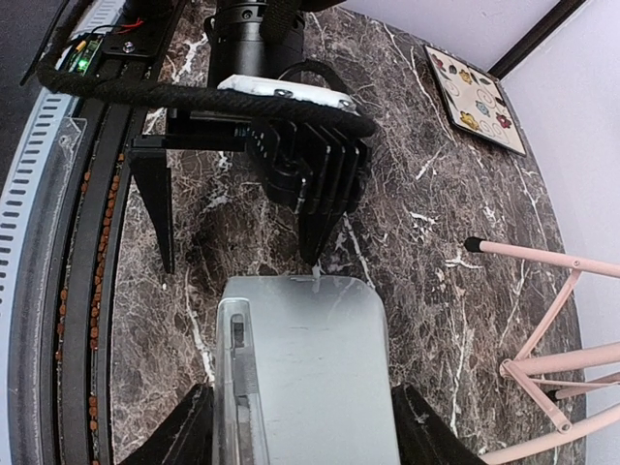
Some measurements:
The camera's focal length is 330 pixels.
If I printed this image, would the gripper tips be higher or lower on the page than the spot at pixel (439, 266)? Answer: lower
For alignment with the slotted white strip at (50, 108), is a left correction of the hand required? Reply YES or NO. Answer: YES
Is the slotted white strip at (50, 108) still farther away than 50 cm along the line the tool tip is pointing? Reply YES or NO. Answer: NO
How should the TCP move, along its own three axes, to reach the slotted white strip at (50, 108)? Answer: left 25.7 cm, up 9.2 cm and forward 22.3 cm
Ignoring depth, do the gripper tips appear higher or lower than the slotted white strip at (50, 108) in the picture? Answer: lower
